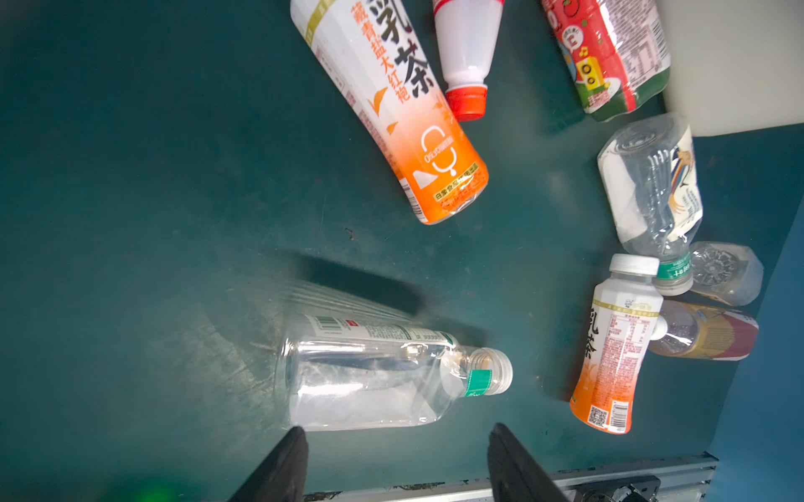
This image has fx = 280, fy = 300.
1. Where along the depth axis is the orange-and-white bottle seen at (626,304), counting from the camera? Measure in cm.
29.1 cm
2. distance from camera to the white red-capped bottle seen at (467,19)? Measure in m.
0.184 m
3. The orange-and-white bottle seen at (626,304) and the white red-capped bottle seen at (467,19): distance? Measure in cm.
28.8 cm
